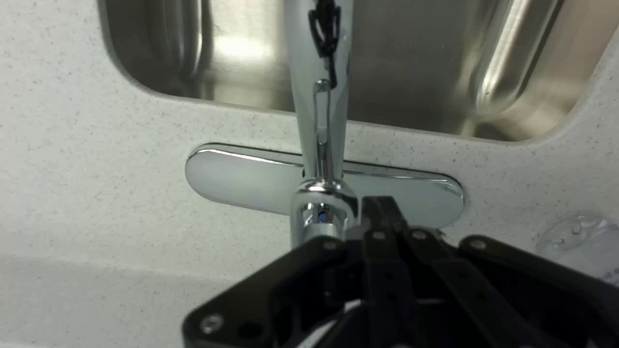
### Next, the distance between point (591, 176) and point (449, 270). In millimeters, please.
301 mm

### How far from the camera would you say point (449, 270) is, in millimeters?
99 mm

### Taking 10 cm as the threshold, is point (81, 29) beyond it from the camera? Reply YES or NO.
YES

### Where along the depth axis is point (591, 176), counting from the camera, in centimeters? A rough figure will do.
31 cm

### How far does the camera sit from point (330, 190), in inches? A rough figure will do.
9 in

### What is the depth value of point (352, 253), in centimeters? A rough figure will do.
12 cm

